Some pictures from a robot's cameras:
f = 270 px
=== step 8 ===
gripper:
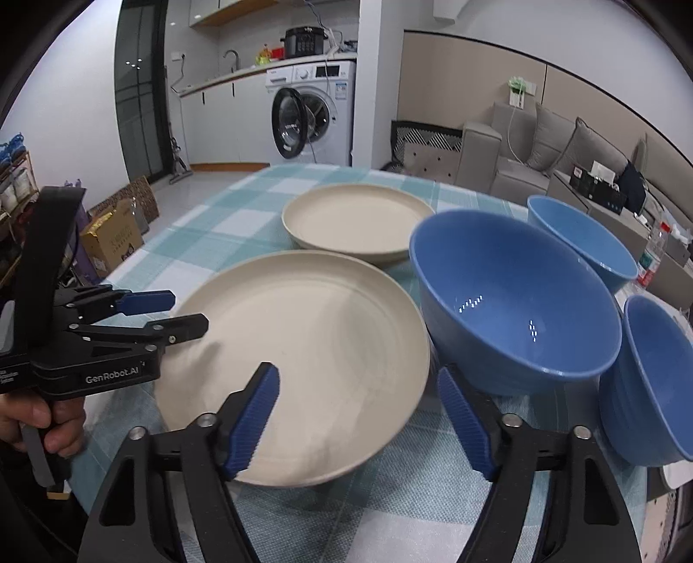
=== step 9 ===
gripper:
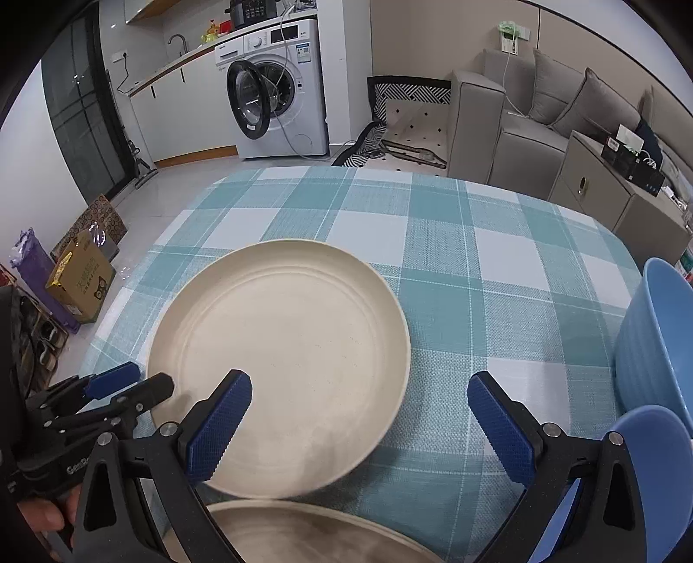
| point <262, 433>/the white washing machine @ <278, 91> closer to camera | Point <262, 433>. |
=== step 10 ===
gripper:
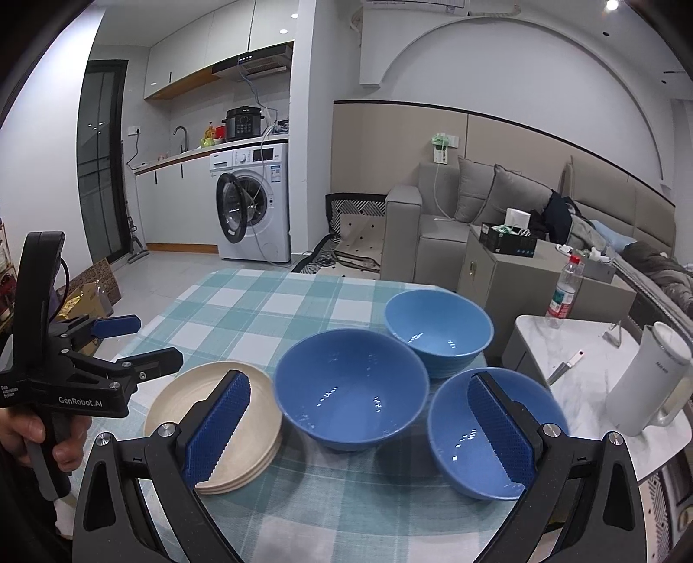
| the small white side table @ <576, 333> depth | 624 millimetres. |
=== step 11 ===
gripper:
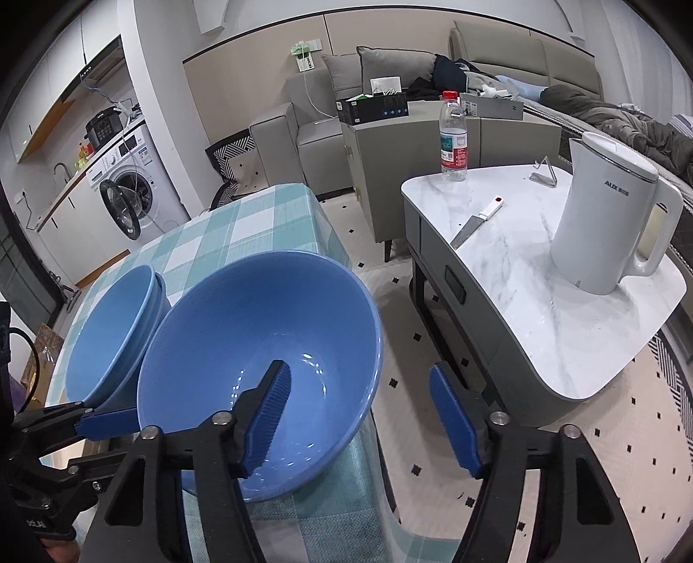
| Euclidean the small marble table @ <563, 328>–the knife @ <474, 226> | 247 millimetres. |
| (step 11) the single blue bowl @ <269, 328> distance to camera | 208 millimetres. |
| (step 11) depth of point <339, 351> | 173 millimetres. |
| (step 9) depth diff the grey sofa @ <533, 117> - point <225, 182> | 596 millimetres. |
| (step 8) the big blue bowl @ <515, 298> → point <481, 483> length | 163 millimetres. |
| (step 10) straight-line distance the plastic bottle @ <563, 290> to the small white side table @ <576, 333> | 165 millimetres. |
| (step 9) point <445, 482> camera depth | 130 millimetres. |
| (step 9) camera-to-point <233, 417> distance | 87 millimetres. |
